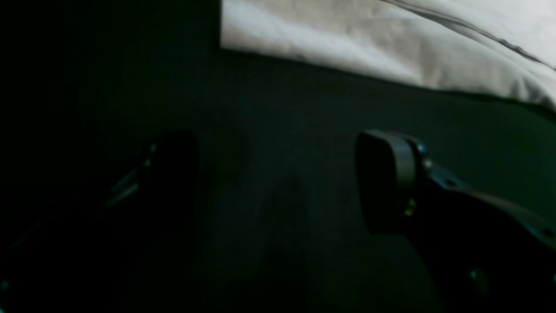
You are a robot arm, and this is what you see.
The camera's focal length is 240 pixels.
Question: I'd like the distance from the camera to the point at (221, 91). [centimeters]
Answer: 14.5 centimeters

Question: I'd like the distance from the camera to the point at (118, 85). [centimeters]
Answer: 13.3 centimeters

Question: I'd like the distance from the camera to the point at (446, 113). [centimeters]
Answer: 18.2 centimeters

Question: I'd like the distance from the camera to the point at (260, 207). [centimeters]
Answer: 13.8 centimeters

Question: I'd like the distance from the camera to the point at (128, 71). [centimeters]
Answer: 13.5 centimeters

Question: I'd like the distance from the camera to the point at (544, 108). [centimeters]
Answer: 20.9 centimeters

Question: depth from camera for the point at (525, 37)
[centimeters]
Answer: 22.9 centimeters

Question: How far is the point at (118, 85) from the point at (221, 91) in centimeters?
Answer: 5.4 centimeters

